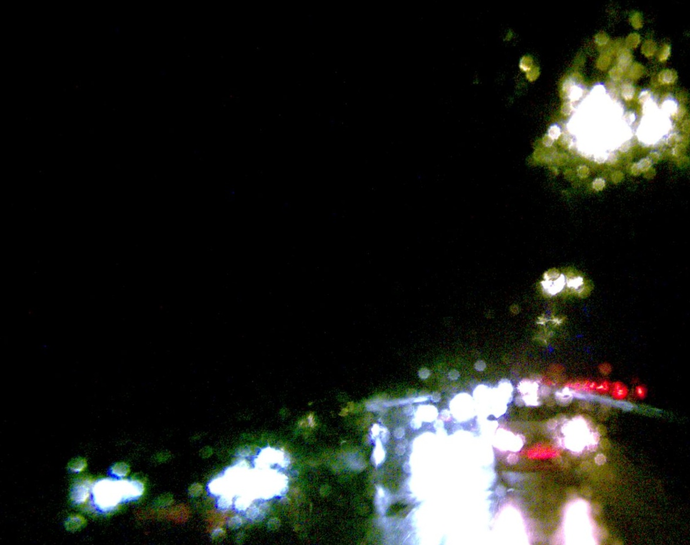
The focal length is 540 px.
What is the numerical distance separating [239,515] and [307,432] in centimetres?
187

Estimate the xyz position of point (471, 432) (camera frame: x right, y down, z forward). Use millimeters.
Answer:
(4068, 5332, 17601)

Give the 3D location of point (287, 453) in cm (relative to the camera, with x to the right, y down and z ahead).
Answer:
(-69, 205, 635)

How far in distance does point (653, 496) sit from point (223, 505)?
209 inches

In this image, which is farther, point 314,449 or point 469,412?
point 469,412

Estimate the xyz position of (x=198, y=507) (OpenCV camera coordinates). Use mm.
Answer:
(-1423, 2271, 5516)

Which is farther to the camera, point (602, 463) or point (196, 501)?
point (602, 463)

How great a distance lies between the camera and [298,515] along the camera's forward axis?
5838 millimetres

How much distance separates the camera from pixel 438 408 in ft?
62.7

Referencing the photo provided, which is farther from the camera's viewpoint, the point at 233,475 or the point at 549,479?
the point at 549,479

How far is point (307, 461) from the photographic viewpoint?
627 cm

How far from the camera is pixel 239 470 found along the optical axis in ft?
17.8

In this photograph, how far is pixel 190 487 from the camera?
5336mm

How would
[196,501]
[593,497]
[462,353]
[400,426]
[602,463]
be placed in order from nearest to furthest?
1. [196,501]
2. [593,497]
3. [602,463]
4. [400,426]
5. [462,353]

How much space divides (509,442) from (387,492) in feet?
7.20

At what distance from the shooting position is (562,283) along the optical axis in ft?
148

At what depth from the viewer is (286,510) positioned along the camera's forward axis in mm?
5672

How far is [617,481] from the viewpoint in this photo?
7450mm

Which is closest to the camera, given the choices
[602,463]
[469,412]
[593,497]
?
[593,497]

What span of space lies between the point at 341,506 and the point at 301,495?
2070 millimetres

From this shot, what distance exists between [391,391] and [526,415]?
50.8 meters

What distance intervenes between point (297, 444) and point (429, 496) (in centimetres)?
252

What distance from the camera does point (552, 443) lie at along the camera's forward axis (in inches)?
314
